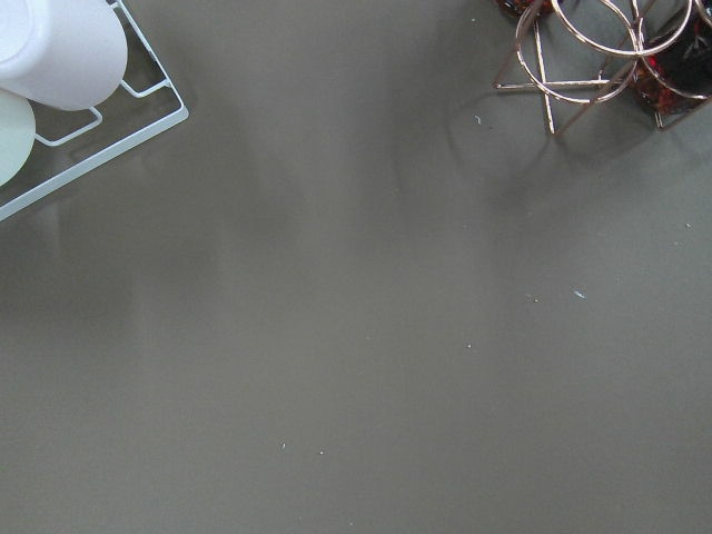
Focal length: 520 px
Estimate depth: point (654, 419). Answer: Approx. 38.0 centimeters
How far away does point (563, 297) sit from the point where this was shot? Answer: Approx. 39.2 centimeters
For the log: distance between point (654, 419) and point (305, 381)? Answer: Approx. 25.8 centimeters
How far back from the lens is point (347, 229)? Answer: Approx. 39.5 centimeters
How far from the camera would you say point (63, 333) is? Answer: Approx. 37.6 centimeters
